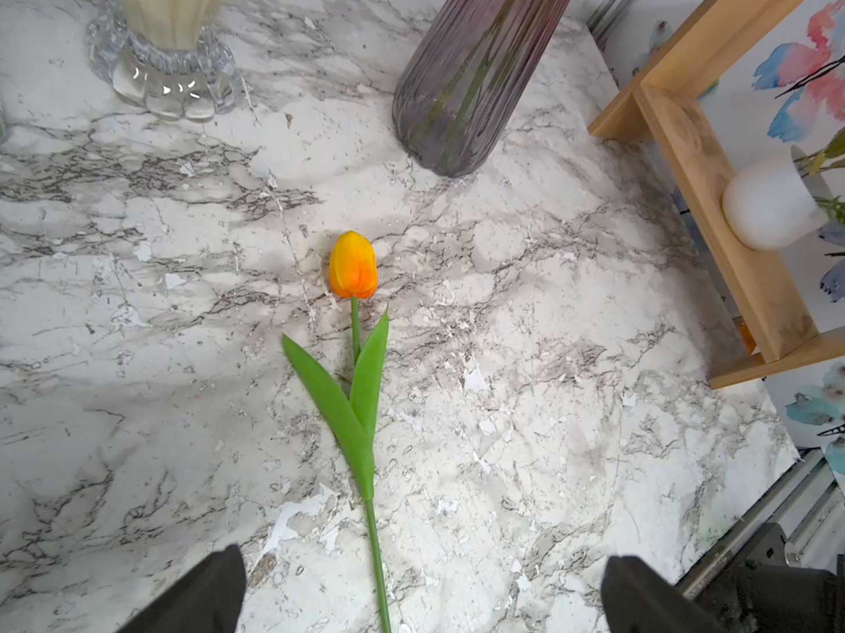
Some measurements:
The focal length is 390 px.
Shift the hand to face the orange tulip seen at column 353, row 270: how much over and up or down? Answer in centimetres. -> You'd go 4.6 cm left and 1.7 cm up.
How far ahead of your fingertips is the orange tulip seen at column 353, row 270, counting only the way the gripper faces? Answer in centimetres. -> I'd say 19.4 cm.
